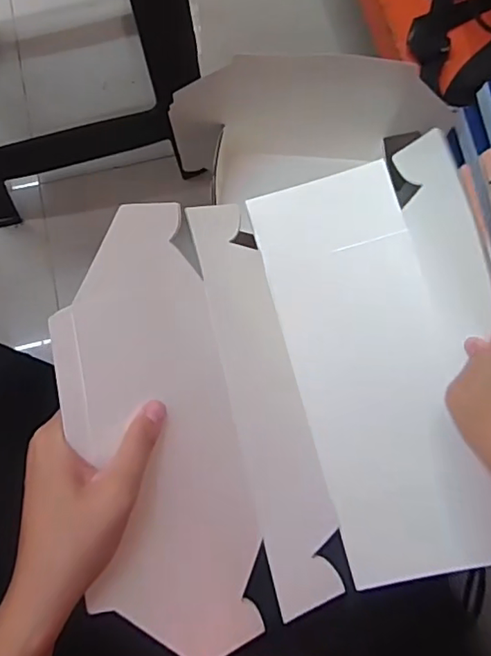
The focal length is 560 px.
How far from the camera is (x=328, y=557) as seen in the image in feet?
1.372

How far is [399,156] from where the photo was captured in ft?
1.320

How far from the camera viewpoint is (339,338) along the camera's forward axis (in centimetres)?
42.6

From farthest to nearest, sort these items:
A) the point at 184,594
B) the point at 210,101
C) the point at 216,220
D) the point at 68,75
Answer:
the point at 68,75 → the point at 210,101 → the point at 216,220 → the point at 184,594

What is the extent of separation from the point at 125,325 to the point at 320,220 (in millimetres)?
177

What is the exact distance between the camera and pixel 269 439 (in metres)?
0.407

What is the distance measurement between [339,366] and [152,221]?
175 millimetres

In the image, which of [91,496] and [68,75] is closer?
[91,496]

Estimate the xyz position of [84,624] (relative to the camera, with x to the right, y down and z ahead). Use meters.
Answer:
(-0.110, 0.195, 0.397)

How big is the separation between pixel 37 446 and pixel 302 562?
0.665 ft

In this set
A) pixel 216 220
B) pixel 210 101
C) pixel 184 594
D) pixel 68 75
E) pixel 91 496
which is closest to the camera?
pixel 91 496

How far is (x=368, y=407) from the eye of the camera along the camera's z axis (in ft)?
1.388

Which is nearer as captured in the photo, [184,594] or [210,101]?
[184,594]

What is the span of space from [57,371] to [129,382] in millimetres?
47

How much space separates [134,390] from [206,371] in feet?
0.200

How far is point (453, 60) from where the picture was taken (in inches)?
24.67

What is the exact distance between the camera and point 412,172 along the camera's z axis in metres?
0.397

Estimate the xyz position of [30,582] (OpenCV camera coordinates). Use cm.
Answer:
(-11.0, 12.7, 29.2)

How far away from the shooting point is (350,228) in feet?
1.380

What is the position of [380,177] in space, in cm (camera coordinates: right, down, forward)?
(9.9, -11.2, 41.4)

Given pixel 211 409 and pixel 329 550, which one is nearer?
pixel 211 409

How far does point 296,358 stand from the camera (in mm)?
425
